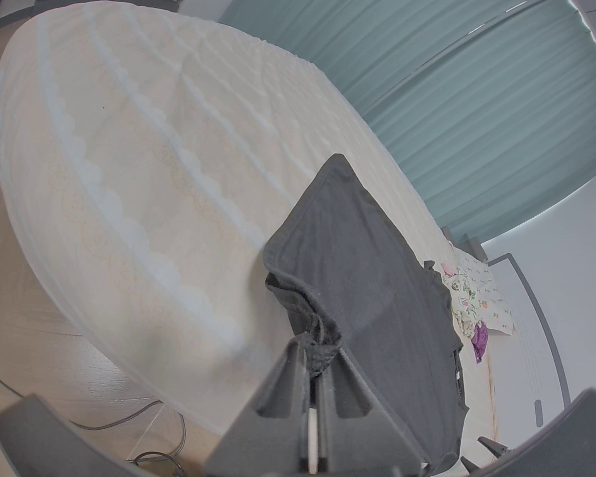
**Question:** Please verify whether the lens is less than 7.9 inches from the point at (235, 409).
(A) Yes (B) No
**Answer:** (A) Yes

**Question:** Please verify whether the lens is less than 20 inches from the point at (403, 340).
(A) Yes (B) No
**Answer:** (A) Yes

**Question:** Please verify whether the lens is less than 10 inches from the point at (466, 303).
(A) No (B) Yes
**Answer:** (A) No

**Question:** Please verify whether the lens is less than 40 inches from the point at (437, 299).
(A) Yes (B) No
**Answer:** (A) Yes

**Question:** Please verify whether the lens is less than 4 inches from the point at (147, 135).
(A) Yes (B) No
**Answer:** (B) No

**Question:** Please verify whether the lens is less than 11 inches from the point at (234, 235).
(A) No (B) Yes
**Answer:** (B) Yes

